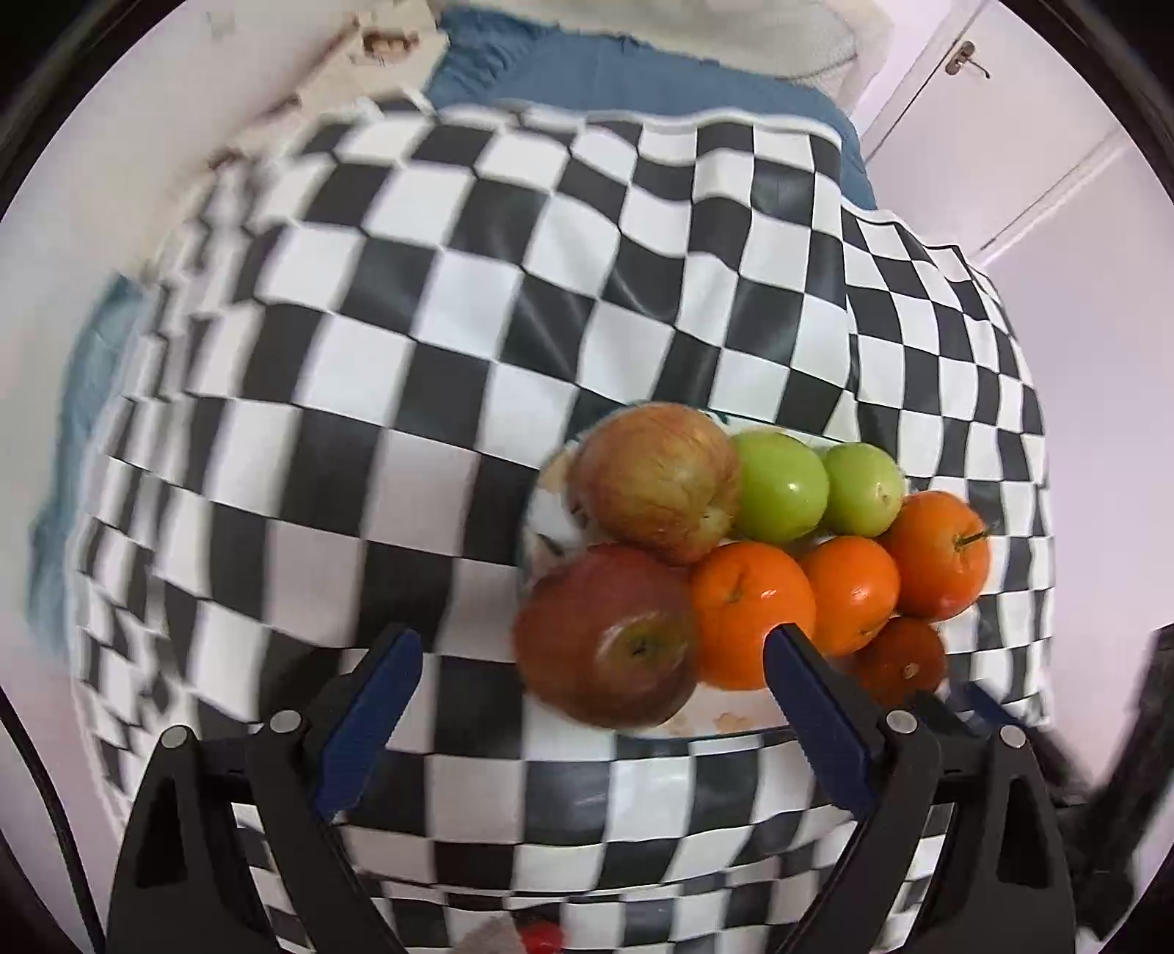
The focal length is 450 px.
Input: Given that the dark red apple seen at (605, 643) won't move, must the checkered cloth seen at (397, 306) go left or right to reach it?
Output: Right.
Input: Locate the checkered cloth seen at (397, 306) first; is the orange seen at (748, 588) on its left or right side in the image?
Output: Right.
Input: Is the dark red apple over 3 inches across?
Output: Nope.
Input: Toward the orange seen at (748, 588) in the image: is the checkered cloth seen at (397, 306) moved up or down?
Output: Down.
